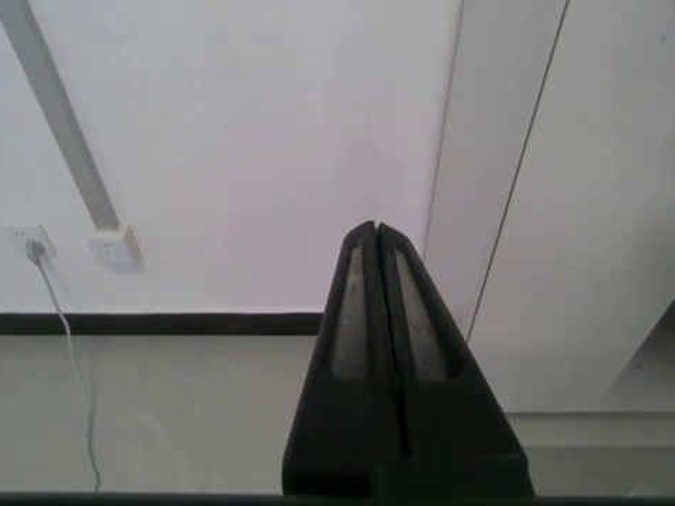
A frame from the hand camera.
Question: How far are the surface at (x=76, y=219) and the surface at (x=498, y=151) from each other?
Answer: 571 mm

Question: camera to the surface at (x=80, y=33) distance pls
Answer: 489 mm

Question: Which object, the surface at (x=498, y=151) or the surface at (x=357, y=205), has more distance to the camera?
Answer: The surface at (x=357, y=205)

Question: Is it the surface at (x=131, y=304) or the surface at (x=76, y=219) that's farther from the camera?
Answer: The surface at (x=131, y=304)

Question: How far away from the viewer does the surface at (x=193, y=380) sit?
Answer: 746 mm

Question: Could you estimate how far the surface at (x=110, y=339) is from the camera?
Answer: 791 mm

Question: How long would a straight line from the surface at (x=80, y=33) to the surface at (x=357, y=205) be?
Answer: 380 mm

